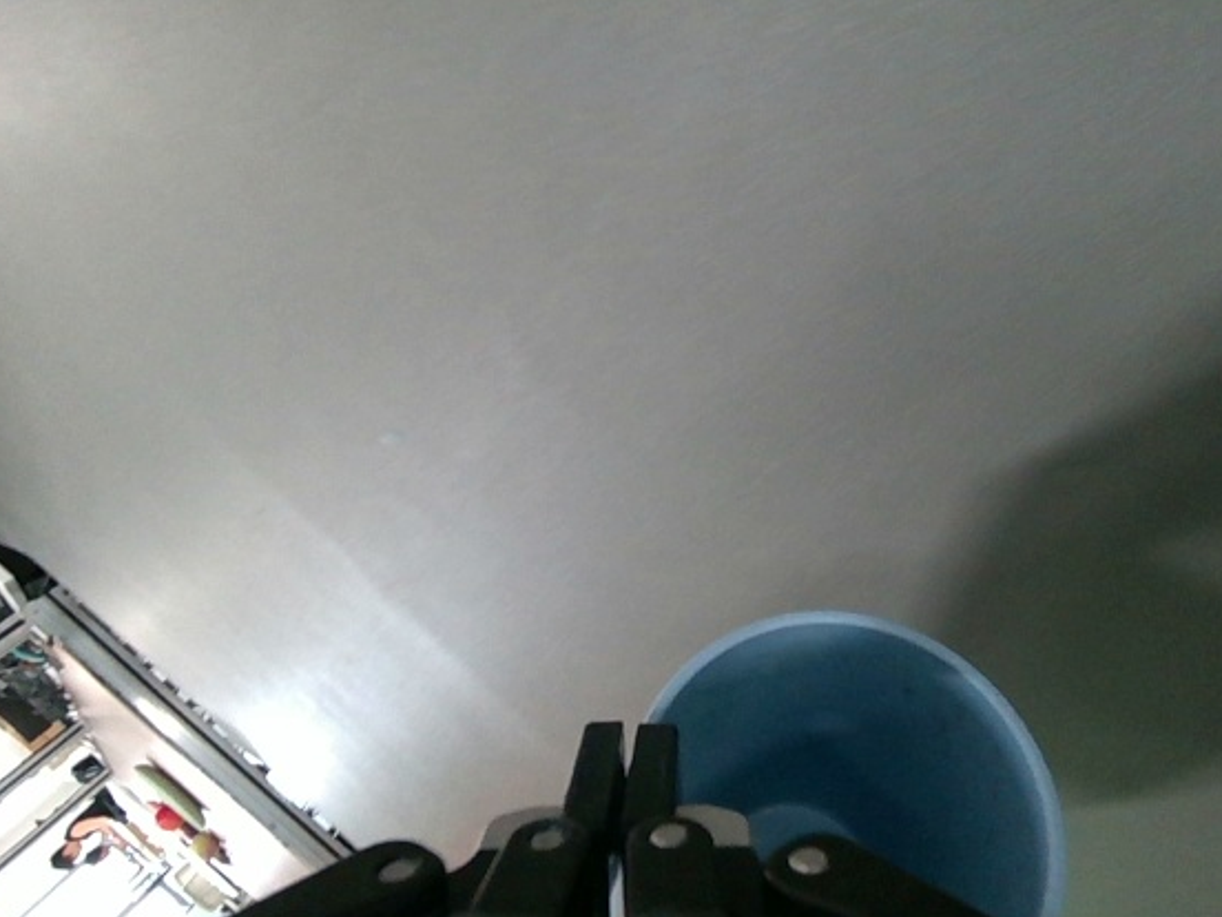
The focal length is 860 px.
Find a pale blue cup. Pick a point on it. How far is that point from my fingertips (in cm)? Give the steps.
Where the fingertips would meet: pixel (632, 810), depth ≈ 16.4 cm
Pale blue cup: pixel (844, 725), depth ≈ 19.1 cm
Ahead = object depth - fingertip depth = 19.1 - 16.4 = 2.7 cm
Right of the fingertips ≈ 4.6 cm
Down from the fingertips ≈ -0.9 cm
Distance = √(ahead² + right² + down²) = √(2.7² + 4.6² + (-0.9)²) = 5.4 cm
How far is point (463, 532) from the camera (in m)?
0.359
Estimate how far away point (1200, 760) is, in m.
0.212
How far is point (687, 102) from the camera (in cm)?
18.0
